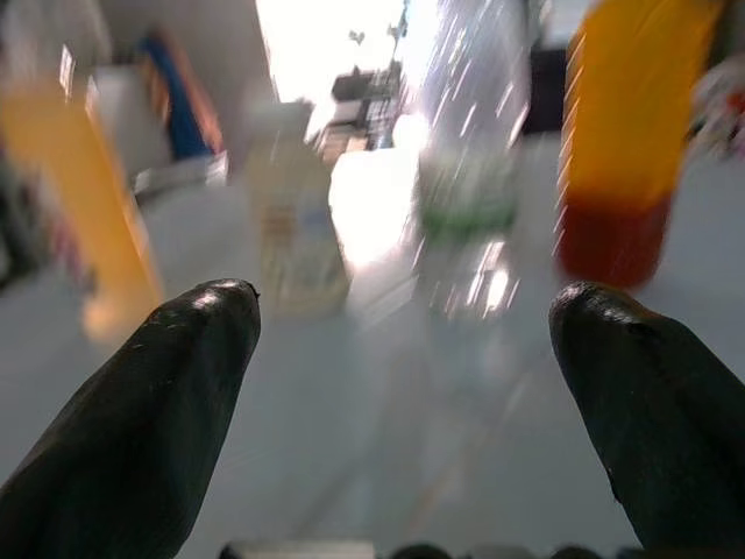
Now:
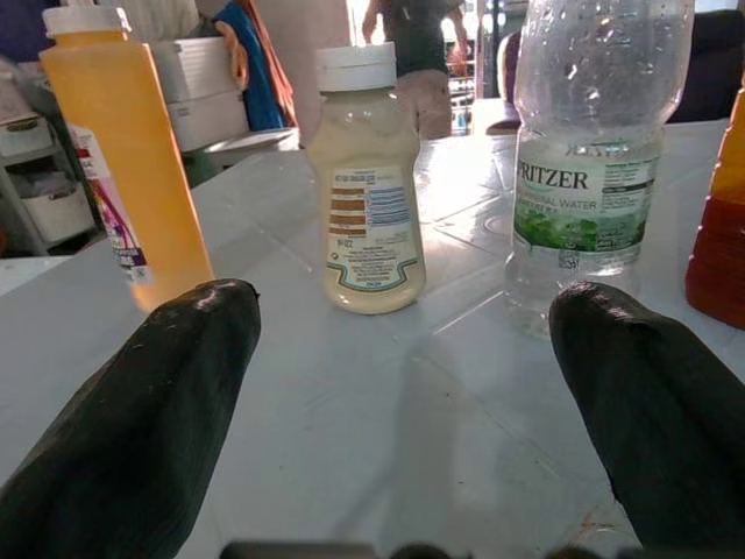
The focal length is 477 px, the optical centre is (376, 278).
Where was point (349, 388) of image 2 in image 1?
[293, 372]
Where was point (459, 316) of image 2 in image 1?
[376, 311]
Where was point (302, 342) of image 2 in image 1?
hidden
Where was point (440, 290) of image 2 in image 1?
[362, 292]
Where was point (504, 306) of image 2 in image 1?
[411, 300]
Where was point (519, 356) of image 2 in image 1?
[421, 335]
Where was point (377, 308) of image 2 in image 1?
[311, 310]
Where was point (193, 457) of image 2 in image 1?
on the gripper
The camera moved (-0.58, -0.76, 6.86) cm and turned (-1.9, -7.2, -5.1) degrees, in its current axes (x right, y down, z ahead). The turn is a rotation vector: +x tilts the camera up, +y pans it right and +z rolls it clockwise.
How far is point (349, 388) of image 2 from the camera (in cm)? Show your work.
In image 1: (293, 372)
Lens distortion: small
Without the rotation = (293, 372) rotated by (1.9, 7.2, 5.1) degrees = (347, 349)
Shift in y = 349 − 388 = -39 px
Pixels from centre = 349 − 278 = 71 px
Depth = (focal length × move down − pixels from centre × move ahead) ÷ shift = (477 × (-0.76) − 71 × 6.86) ÷ (-39) = (-362.52 − 487.06) ÷ (-39) = -849.58 ÷ (-39) = 21.8 cm
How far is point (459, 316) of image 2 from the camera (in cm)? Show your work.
In image 1: (376, 311)
Lens distortion: small
Without the rotation = (376, 311) rotated by (1.9, 7.2, 5.1) degrees = (434, 298)
Shift in x = 434 − 459 = -25 px
Pixels from centre = 434 − 376 = 58 px
Depth = (focal length × move right − pixels from centre × move ahead) ÷ shift = (477 × (-0.58) − 58 × 6.86) ÷ (-25) = (-276.66 − 397.88) ÷ (-25) = -674.54 ÷ (-25) = 27.0 cm
